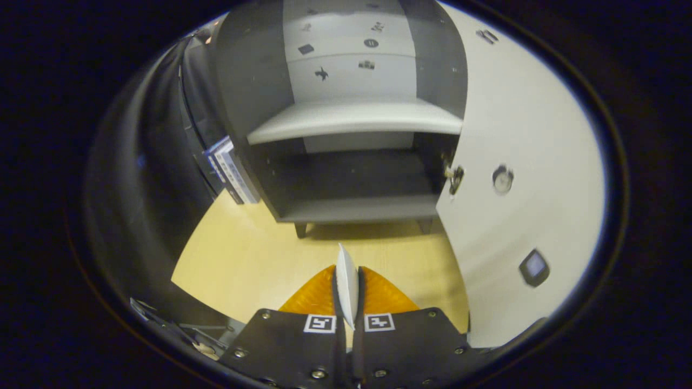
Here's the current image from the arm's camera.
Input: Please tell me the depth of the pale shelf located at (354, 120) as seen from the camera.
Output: 220 millimeters.
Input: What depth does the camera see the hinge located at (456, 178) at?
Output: 252 millimeters.
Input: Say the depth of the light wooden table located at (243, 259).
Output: 391 millimeters.
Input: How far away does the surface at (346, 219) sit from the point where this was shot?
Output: 328 millimeters.
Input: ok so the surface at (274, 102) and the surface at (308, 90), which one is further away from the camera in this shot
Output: The surface at (308, 90).
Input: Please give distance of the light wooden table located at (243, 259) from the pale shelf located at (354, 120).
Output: 458 millimeters.
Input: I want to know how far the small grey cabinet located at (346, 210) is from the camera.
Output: 342 millimeters.
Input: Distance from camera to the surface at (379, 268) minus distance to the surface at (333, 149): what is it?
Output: -173 millimeters.
